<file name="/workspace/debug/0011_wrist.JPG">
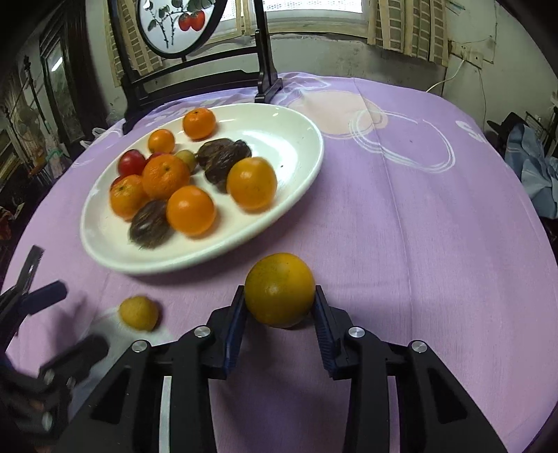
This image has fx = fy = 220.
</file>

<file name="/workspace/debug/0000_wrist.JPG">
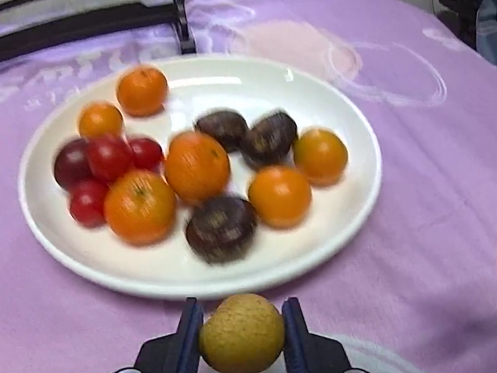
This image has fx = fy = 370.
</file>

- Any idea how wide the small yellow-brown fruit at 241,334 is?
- 2.7 centimetres
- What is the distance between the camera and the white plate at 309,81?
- 30.6 centimetres
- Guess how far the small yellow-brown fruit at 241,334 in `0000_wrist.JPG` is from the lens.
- 10.4 centimetres
